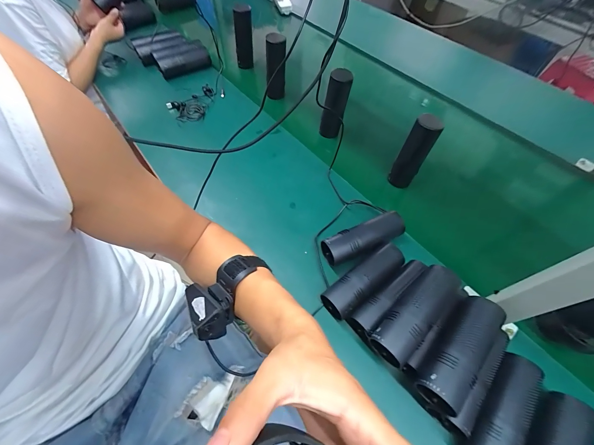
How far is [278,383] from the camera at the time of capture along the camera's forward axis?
15.0cm

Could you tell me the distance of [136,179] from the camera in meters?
0.236

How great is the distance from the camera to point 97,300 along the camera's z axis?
0.305 m

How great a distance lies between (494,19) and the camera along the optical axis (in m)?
1.424

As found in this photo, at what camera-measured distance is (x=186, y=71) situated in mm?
862

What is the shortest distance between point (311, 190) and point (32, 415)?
0.540 meters

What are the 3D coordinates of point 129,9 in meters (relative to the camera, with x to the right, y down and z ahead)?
(-0.690, -0.879, 1.072)

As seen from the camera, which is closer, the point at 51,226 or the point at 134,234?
the point at 51,226

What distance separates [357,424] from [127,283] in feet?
1.083

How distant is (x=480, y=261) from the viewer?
0.859 meters

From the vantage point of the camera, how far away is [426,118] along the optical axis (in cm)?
51.4

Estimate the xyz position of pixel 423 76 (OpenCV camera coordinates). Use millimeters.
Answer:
(537, -620, 1103)

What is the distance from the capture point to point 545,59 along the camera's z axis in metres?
1.758

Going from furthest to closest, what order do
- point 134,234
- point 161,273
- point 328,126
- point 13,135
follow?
point 328,126
point 161,273
point 134,234
point 13,135

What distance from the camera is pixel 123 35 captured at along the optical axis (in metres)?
0.873

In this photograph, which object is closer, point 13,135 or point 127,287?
point 13,135

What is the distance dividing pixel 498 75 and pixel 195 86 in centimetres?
115.5

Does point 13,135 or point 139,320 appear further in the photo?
point 139,320

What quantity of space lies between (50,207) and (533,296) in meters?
0.529

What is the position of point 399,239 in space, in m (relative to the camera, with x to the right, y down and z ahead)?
(0.210, 0.035, 0.532)

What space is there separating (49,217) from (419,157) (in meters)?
0.596

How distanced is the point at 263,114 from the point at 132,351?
25.13 inches

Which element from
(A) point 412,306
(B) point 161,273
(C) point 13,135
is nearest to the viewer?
(C) point 13,135
